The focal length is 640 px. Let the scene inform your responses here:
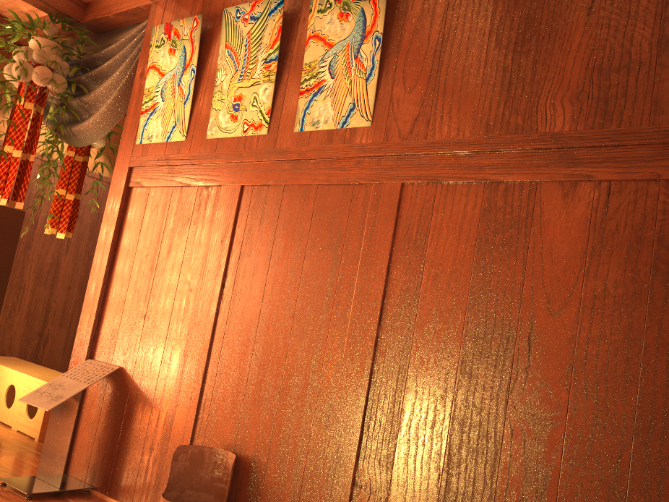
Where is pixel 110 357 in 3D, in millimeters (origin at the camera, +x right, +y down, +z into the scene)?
(-1035, 494, 3039)

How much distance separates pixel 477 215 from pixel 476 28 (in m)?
0.65

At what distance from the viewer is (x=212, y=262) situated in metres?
2.73

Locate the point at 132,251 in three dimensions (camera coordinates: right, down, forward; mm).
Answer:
(-954, 3, 3113)

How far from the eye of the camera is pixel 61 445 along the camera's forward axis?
2856 mm

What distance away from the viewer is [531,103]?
1.96 metres

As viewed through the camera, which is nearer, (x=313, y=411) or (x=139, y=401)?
(x=313, y=411)

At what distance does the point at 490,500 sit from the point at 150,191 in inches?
83.8

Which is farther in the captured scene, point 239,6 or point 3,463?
point 3,463

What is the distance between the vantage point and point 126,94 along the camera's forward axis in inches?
140

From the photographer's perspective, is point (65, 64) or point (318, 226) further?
point (65, 64)

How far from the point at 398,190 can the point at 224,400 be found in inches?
42.3

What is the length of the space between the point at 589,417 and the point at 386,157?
111 centimetres

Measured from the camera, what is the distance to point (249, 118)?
2.75 meters

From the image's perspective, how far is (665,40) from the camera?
1739 mm

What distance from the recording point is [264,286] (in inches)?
99.6

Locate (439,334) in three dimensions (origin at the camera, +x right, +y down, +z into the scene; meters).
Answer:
(0.33, 0.27, 2.01)

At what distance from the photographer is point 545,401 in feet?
5.75

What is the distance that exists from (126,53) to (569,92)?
2.60 meters

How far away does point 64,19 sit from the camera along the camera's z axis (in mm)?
3788

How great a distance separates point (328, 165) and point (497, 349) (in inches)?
38.6

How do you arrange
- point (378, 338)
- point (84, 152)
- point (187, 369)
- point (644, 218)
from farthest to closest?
point (84, 152) > point (187, 369) > point (378, 338) > point (644, 218)

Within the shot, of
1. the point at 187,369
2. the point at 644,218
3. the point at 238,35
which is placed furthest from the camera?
the point at 238,35
